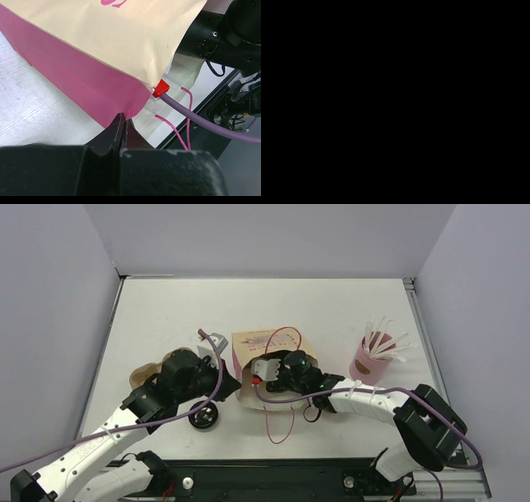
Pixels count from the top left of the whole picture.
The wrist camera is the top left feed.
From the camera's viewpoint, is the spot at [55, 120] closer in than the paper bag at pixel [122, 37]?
No
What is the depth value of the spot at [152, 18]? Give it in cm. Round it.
The distance between the camera and the spot at [152, 18] comes out to 12 cm.
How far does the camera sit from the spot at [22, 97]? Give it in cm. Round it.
The distance between the camera and the spot at [22, 97] comes out to 28 cm.
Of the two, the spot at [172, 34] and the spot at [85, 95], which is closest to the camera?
Checking the spot at [172, 34] against the spot at [85, 95], the one with less depth is the spot at [172, 34].
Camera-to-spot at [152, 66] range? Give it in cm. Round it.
In this image, the depth of the spot at [152, 66] is roughly 10 cm.
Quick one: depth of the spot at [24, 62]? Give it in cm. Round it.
The spot at [24, 62] has a depth from the camera of 28 cm.
